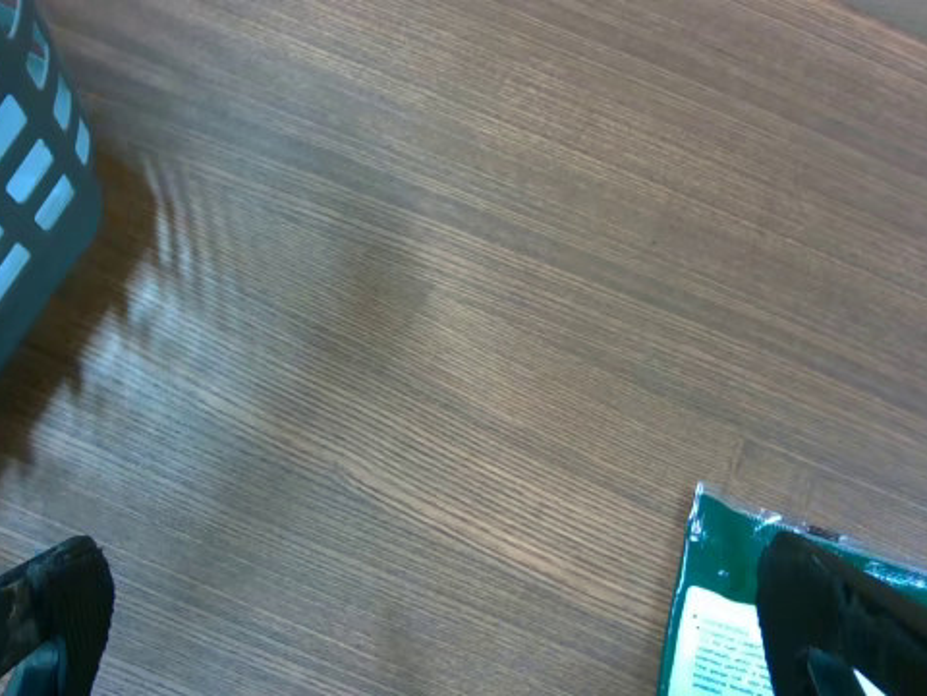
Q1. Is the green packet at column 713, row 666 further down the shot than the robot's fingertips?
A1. Yes

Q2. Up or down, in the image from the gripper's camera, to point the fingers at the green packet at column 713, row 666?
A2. Down

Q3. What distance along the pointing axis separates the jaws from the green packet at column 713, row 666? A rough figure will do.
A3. 10 cm

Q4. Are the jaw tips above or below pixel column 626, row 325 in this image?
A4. Below

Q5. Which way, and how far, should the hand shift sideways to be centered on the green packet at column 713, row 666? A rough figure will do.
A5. 11 cm right

